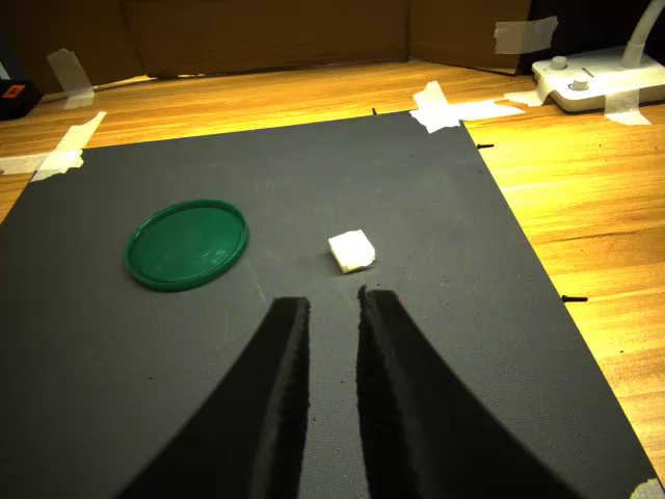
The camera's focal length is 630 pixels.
### Estimate how far the spot @ x=350, y=251 lies from the lid @ x=188, y=244 in the physical scene.
About 10.2 centimetres.

### Of point x=376, y=64 and the spot @ x=350, y=251, which one is farther from the camera?
Point x=376, y=64 sits farther back.

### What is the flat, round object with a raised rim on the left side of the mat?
A plastic lid

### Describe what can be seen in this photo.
A dark mat is taped to a wooden table, with a round green lid and a small white block lying on it. Two dark gripper fingers reach in from the bottom of the view. Cardboard stands along the back, and a white device base is at the upper right.

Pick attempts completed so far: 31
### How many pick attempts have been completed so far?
31 pick attempts

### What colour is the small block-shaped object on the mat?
The small block is white.

